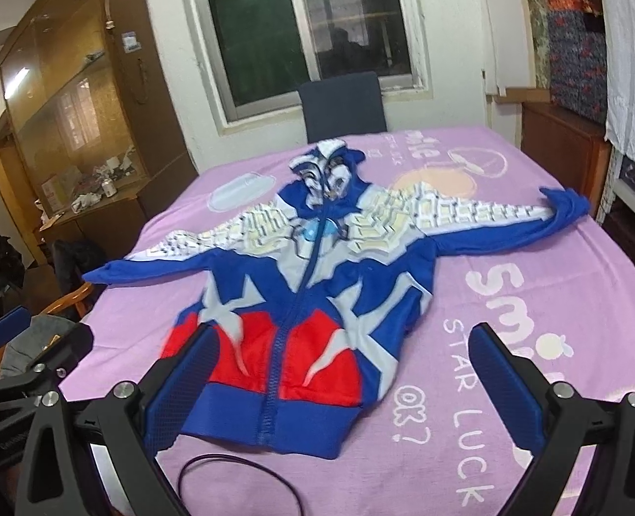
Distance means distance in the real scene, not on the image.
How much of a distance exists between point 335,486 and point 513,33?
1.656 meters

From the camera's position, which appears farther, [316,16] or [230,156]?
[230,156]

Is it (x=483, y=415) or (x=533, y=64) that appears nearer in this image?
(x=483, y=415)

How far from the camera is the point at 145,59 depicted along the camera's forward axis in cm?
109.4

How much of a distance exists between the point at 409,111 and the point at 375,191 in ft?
3.587

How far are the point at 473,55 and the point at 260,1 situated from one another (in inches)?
44.20

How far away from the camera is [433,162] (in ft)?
1.886

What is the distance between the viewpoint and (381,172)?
589mm

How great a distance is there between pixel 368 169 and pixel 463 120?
104.4cm

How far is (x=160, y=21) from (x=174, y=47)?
192 millimetres

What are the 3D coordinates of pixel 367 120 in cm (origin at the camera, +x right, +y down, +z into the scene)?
(23.0, -64.7, 130.7)

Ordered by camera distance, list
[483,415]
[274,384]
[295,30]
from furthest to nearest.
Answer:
[295,30] → [274,384] → [483,415]

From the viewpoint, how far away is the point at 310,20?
117.4cm

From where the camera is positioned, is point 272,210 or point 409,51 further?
point 409,51

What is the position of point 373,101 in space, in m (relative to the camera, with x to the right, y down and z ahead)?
(0.252, -0.734, 1.266)

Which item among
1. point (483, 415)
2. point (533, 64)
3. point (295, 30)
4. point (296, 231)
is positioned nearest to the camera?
point (483, 415)

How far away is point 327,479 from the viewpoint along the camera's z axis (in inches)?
7.49

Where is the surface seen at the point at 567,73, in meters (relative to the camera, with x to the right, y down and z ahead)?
(1.100, -0.819, 0.799)

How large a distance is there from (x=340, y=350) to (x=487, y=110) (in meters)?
1.513

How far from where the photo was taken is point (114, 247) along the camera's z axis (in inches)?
53.46

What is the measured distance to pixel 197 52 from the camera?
48.49 inches

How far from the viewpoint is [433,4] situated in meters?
0.942

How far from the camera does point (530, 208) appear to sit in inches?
14.72
